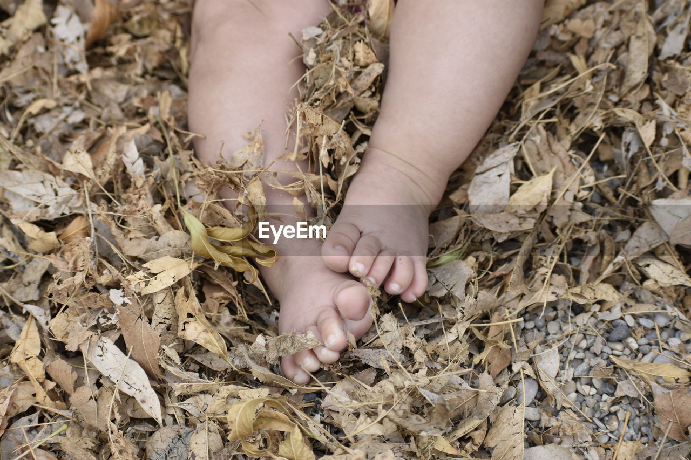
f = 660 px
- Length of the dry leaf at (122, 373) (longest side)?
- approximately 5.9 cm
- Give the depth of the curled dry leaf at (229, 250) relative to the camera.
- approximately 38.8 cm
